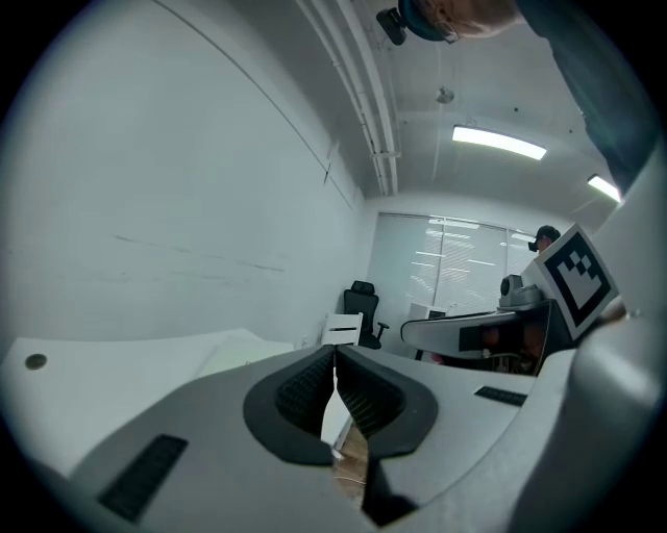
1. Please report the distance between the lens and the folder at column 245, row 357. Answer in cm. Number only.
39
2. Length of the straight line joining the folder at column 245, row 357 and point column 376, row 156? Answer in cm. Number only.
223
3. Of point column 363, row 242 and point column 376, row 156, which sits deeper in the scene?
point column 363, row 242
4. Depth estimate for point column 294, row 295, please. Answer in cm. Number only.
133
